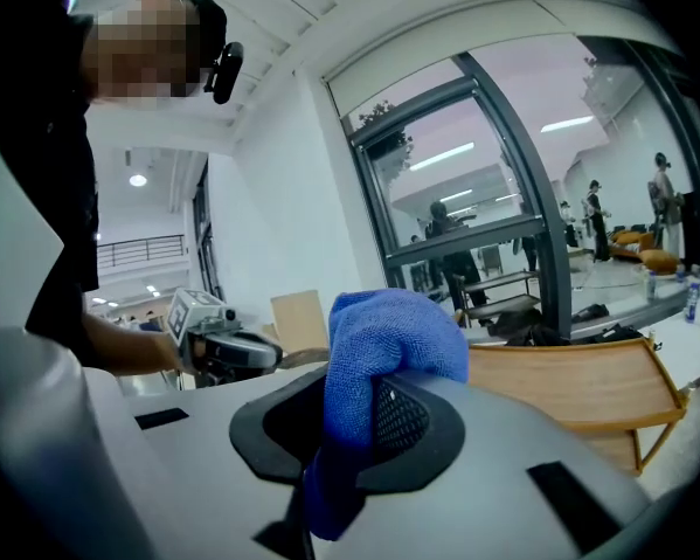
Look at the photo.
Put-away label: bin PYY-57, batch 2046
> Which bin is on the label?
Bin PYY-57
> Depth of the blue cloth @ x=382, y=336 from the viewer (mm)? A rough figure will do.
~81 millimeters.
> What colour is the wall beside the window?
White
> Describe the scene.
A blue cloth is held by a gripper in the foreground of a bright room with white walls. A person in dark clothing stands on the left, near another device with a patterned marker on it. Large dark-framed windows show more people and ceiling lights, and a wooden-topped piece of furniture stands on the right.
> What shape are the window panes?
Roughly rectangular
